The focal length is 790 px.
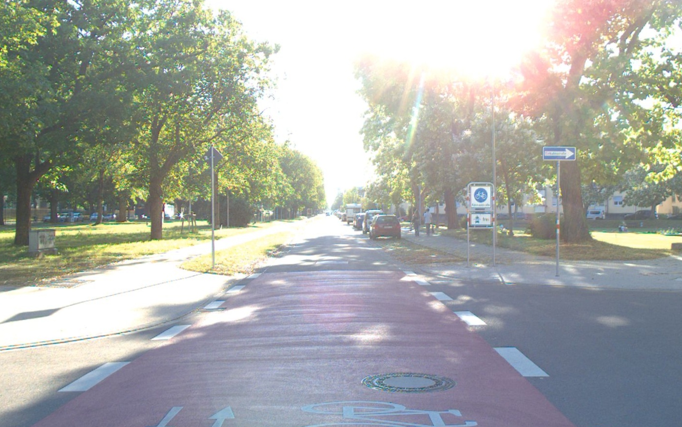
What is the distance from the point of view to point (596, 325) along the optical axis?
32.8ft

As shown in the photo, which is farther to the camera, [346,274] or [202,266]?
[202,266]

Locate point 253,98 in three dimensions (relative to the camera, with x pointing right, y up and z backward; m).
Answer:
(-3.82, 4.81, -34.55)

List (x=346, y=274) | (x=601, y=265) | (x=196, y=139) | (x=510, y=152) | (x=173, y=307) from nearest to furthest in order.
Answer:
(x=173, y=307)
(x=346, y=274)
(x=601, y=265)
(x=196, y=139)
(x=510, y=152)

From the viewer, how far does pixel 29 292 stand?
1476 centimetres

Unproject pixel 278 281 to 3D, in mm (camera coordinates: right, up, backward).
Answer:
(-1440, -1494, -18360)

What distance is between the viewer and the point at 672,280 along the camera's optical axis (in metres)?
16.6

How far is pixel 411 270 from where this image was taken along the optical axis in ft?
68.6

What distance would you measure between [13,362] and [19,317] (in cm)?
350

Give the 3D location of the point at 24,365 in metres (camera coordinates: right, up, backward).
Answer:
(-3.30, -1.51, -8.34)

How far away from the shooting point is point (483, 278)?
18.1 meters

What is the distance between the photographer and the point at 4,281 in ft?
53.5

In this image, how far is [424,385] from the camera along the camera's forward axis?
22.3 ft

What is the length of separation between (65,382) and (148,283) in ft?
33.0

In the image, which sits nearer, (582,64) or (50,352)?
(50,352)

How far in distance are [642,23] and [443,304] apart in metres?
18.3

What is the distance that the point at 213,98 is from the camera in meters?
34.0

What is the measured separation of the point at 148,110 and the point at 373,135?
4477 cm

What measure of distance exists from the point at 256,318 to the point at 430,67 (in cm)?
1743

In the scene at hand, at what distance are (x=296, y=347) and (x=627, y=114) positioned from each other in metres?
19.3

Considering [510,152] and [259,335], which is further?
[510,152]

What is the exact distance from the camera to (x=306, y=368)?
7.59 metres

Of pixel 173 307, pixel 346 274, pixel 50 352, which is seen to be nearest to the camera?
pixel 50 352
